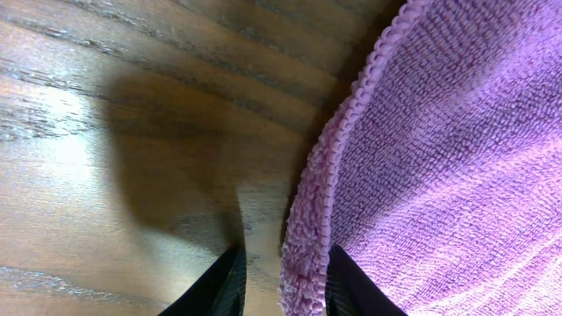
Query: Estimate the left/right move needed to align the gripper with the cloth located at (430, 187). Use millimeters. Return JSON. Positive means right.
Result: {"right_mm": 48}
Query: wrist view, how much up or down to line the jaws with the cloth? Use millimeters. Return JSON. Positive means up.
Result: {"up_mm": 24}
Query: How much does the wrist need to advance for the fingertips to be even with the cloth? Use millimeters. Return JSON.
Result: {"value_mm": 7}
